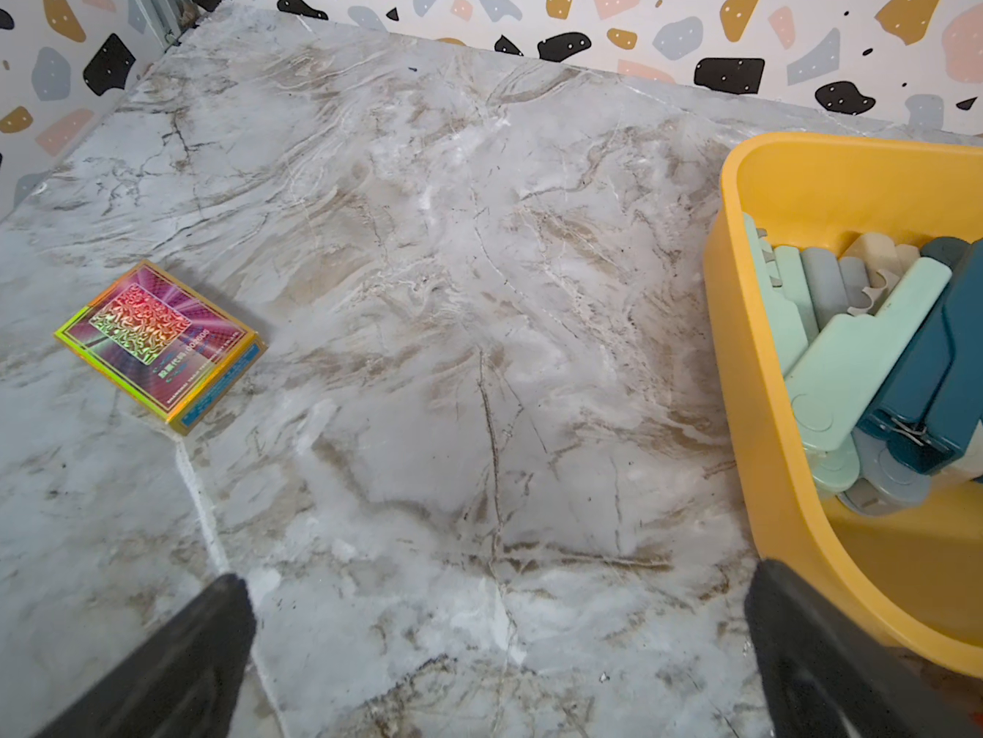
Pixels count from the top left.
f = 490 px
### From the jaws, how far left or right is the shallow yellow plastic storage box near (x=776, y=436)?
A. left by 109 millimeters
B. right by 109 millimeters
B

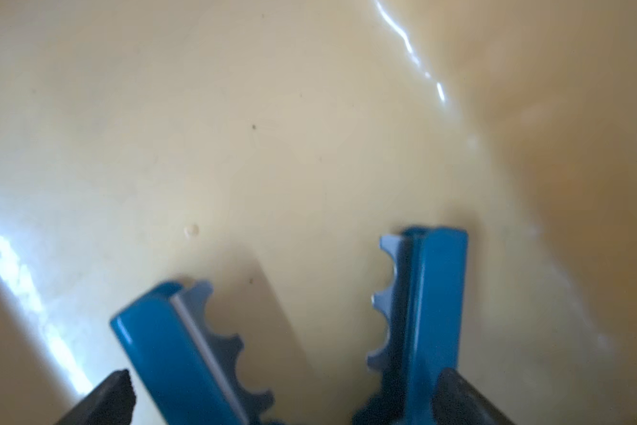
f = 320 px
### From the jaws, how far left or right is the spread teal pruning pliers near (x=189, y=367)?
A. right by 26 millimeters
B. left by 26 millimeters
B

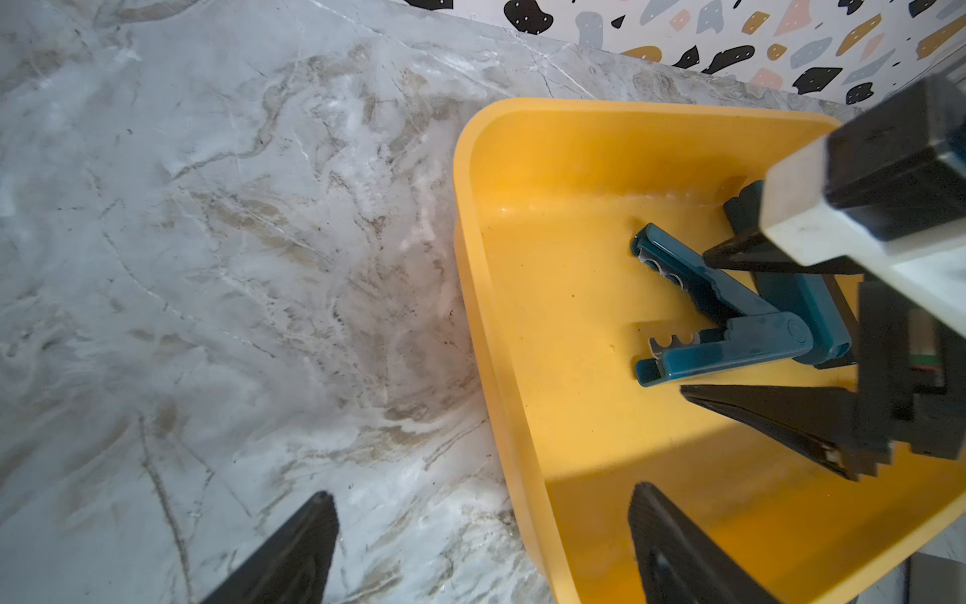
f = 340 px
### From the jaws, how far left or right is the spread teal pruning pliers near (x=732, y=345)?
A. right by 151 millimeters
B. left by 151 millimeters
A

